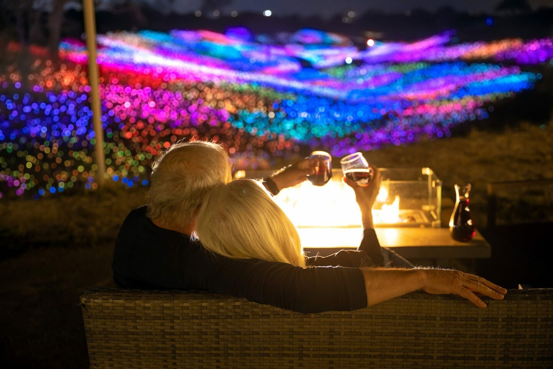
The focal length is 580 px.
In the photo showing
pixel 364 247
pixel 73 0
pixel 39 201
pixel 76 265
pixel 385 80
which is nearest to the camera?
pixel 364 247

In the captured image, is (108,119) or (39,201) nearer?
(39,201)

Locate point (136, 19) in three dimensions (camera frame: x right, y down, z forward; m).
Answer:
(-2.48, -2.93, 10.36)

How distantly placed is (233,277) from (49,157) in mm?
5757

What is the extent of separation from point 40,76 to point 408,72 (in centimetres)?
649

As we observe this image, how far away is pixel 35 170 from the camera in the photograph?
19.5 ft

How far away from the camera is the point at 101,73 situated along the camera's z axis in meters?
10.4

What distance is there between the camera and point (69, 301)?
304 cm

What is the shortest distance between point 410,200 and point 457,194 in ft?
0.86

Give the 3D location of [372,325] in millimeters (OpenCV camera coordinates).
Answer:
(213, 313, 1294)

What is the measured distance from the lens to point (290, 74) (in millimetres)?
11461

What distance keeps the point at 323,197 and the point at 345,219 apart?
0.51 feet

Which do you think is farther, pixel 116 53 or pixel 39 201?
pixel 116 53

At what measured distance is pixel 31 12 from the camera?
841cm

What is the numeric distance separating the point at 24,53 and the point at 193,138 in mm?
7351

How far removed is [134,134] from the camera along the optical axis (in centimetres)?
744

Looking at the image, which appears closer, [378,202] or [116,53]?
[378,202]

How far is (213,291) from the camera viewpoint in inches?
53.4

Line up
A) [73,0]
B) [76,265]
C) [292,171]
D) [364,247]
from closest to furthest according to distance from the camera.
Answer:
[364,247], [292,171], [76,265], [73,0]

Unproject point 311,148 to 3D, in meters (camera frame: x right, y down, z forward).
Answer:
(0.43, -0.44, 7.11)

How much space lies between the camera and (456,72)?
10867mm

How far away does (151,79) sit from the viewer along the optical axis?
10.6 meters

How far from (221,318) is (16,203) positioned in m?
4.09
